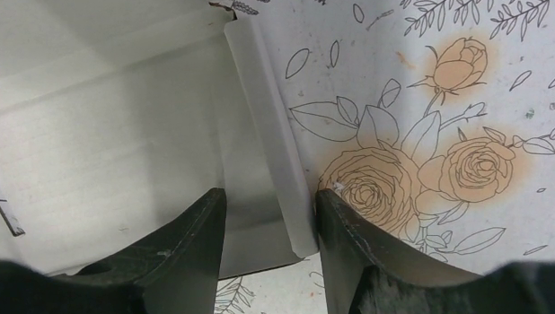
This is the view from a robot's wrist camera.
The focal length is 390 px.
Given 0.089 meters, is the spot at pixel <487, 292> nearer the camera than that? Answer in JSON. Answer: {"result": true}
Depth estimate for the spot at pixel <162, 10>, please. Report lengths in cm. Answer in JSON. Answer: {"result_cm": 13.4}
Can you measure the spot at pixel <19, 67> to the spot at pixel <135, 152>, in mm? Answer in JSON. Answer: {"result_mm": 53}
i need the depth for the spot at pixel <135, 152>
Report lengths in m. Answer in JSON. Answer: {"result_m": 0.151}
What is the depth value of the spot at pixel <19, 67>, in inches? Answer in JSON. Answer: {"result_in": 5.7}
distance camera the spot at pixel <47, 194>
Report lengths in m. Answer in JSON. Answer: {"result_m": 0.159}
